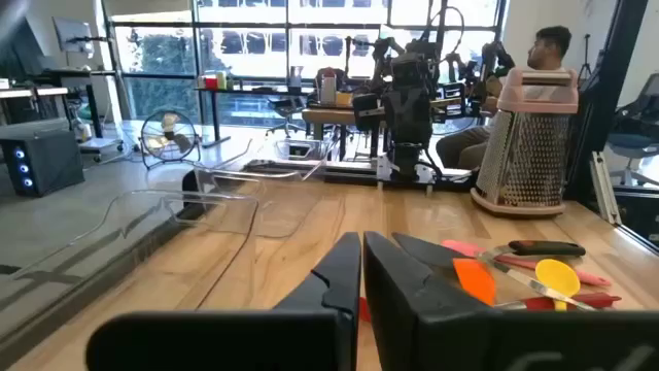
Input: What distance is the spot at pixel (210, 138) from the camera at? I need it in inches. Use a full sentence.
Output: From the lens, the spot at pixel (210, 138) is about 179.4 in away.
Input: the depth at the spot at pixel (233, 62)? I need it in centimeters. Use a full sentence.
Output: The distance between the lens and the spot at pixel (233, 62) is 432.1 cm.
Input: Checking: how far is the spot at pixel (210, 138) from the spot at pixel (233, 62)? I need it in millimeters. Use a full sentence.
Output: Taking depth into account, the spot at pixel (210, 138) and the spot at pixel (233, 62) are 1055 mm apart.
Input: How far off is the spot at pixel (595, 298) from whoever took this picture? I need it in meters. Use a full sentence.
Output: From where the picture was taken, the spot at pixel (595, 298) is about 0.370 m away.
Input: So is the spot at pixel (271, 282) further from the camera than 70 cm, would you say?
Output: no
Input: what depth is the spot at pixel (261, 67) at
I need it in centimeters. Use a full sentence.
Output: From the viewpoint of this photo, the spot at pixel (261, 67) is 430.4 cm away.
